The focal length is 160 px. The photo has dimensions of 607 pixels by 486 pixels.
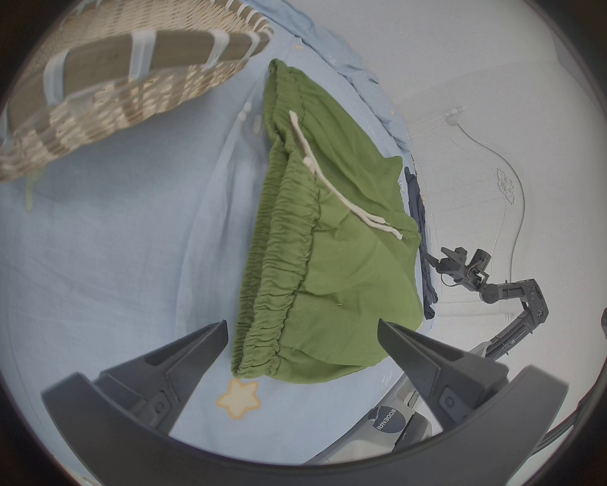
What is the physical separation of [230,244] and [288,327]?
6.8cm

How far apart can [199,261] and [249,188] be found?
0.218 ft

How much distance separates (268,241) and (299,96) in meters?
0.160

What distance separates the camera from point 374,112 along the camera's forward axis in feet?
1.749

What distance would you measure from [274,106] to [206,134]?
65 mm

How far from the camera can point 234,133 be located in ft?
0.383

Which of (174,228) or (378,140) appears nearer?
(174,228)

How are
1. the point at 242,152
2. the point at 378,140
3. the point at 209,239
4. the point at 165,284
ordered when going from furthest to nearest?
1. the point at 378,140
2. the point at 242,152
3. the point at 209,239
4. the point at 165,284

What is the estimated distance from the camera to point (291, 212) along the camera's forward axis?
0.333ft

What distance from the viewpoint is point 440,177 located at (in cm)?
82.5

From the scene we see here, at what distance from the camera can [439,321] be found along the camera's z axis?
0.692m

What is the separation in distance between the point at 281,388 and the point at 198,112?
239 millimetres

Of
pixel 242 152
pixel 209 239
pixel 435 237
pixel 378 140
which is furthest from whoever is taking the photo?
pixel 435 237

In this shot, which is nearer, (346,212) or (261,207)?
(261,207)

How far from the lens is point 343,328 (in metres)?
0.114

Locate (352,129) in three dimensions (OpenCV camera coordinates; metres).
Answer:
(0.063, -0.147, 0.182)

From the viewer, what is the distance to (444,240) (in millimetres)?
773

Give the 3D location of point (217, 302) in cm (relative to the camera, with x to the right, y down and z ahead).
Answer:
(-5.5, 3.8, 9.4)

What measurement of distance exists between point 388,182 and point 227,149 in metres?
0.275

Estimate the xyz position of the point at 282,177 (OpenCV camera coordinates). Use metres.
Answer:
(-0.014, -0.044, 0.105)

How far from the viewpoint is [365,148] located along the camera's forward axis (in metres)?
0.238

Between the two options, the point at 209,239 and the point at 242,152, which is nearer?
the point at 209,239

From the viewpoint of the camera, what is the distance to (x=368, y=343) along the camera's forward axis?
0.132 meters
